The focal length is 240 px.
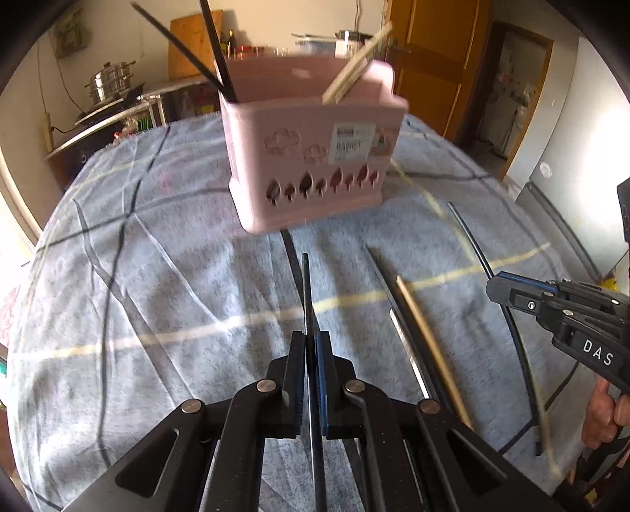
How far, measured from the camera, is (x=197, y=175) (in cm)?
24.5

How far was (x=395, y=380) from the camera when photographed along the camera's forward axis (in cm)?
13.8

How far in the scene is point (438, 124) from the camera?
1291mm

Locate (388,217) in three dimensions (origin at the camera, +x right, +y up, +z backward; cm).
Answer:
(7.4, 5.7, -22.3)

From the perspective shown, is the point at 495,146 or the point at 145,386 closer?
the point at 145,386

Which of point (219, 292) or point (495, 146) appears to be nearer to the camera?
point (219, 292)

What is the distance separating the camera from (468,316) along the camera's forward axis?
16.6 cm

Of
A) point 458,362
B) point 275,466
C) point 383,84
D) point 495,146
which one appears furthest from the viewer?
point 495,146

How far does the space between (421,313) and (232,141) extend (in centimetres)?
18.9

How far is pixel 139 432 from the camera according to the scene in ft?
0.325

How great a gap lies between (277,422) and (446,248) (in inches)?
8.23

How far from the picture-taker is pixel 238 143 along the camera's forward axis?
141 mm

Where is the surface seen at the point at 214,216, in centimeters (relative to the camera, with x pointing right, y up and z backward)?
(-9.1, 5.5, -20.8)

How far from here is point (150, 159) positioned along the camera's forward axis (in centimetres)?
28.0

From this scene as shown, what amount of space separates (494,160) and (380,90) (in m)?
3.550

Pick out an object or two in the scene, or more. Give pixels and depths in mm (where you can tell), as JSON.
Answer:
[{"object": "black chopstick", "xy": [306, 291]}, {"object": "pot", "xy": [108, 80]}, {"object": "pink utensil basket", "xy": [310, 157], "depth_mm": 167}]

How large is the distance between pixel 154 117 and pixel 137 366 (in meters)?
1.182

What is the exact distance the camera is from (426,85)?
3.362ft
